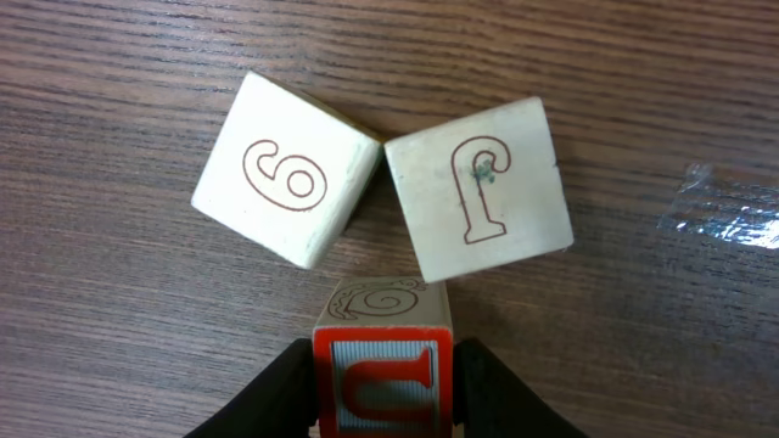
<question>A horizontal line sweeps up the photo from the bottom edge. Which of the pale wooden cube at (382,330) or the numbered block at (293,158) does it touch first?</question>
<answer>the pale wooden cube</answer>
<question>Measuring in pixels up from the bottom edge of the photo, is the pale wooden cube at (382,330) at a lesser height than the numbered block at (293,158)?</question>
<answer>yes</answer>
